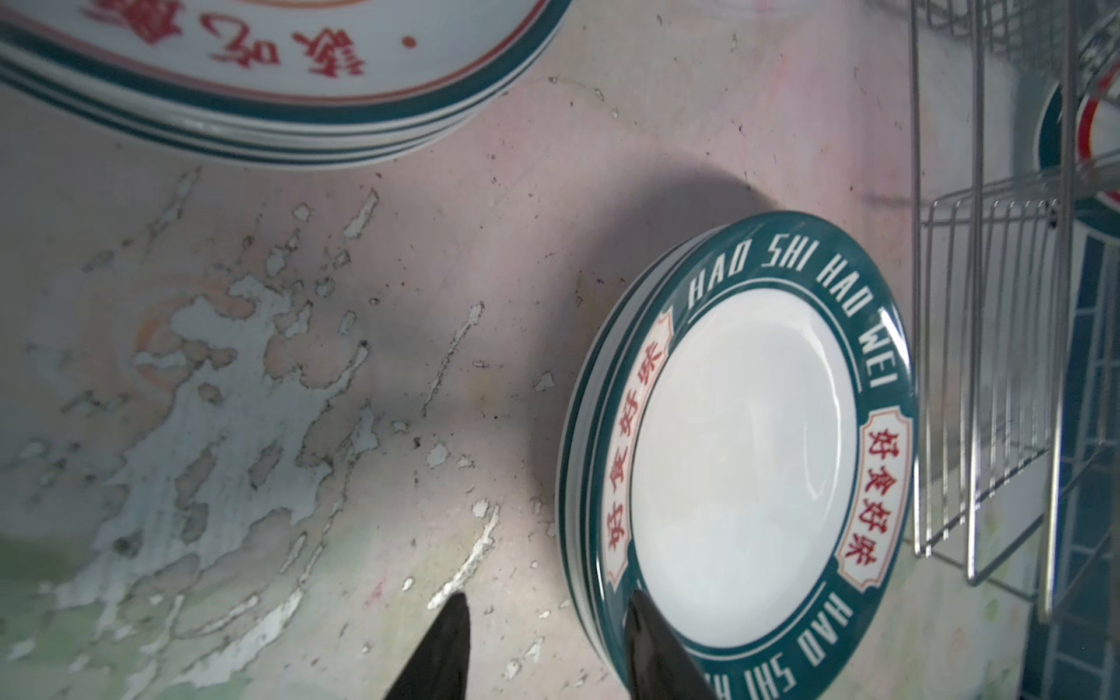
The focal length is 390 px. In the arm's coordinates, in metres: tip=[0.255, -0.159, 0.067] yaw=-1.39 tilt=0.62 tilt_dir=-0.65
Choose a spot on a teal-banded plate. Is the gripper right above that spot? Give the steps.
Teal-banded plate: pixel (748, 465)
Going straight down, the gripper lands at: (466, 521)
Offset right in the picture ≈ 0.145 m
Offset up in the picture ≈ 0.003 m
Picture right, in the arm's axes = (cos(yaw), sin(yaw)) = (cos(-1.39), sin(-1.39)) = (0.180, -0.984)
Picture up, in the arm's axes = (-sin(yaw), cos(yaw)) = (0.984, 0.180)
Move = offset right * picture right + offset up * picture up = 0.145 * (0.180, -0.984) + 0.003 * (0.984, 0.180) = (0.029, -0.142) m
New position = tip + move = (0.255, -0.159) + (0.029, -0.142) = (0.284, -0.301) m
Length of the move = sqrt(0.029^2 + (-0.142)^2) = 0.145 m
Lined up (within 0.02 m)? 0.145 >= 0.02, so no
